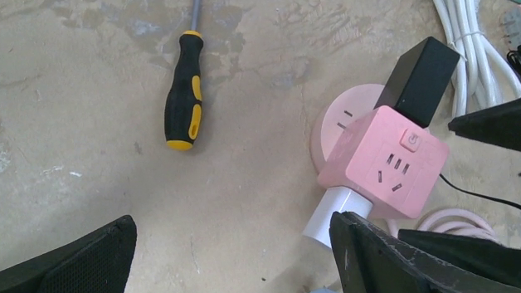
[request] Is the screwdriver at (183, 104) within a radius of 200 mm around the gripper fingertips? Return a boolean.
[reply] True
